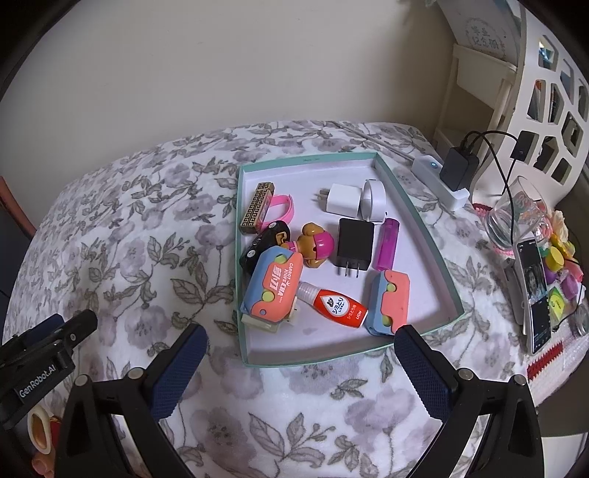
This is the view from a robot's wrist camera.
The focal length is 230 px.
Query: between the shallow teal-rimmed box and the tray which is further from camera
Result: The shallow teal-rimmed box, it's more distant.
Query: I'm about to grab the black adapter at [356, 234]. How wide is it (centimetres)? No need to be exact.
Result: It's about 4 centimeters across.
Query: Please tell me how long the black adapter at [356, 234] is. (Unit: centimetres) No need to be exact.
Result: It's 6 centimeters long.
